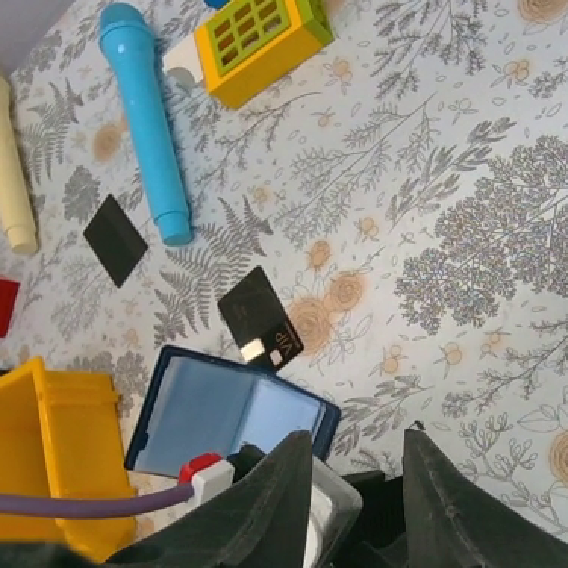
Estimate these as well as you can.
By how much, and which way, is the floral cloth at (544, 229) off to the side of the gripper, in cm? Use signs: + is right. 11.8
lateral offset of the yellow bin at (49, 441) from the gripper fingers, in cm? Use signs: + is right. -25.0
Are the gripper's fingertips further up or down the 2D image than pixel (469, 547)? up
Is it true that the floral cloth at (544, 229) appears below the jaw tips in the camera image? no
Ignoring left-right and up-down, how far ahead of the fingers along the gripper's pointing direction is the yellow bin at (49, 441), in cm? 18.1
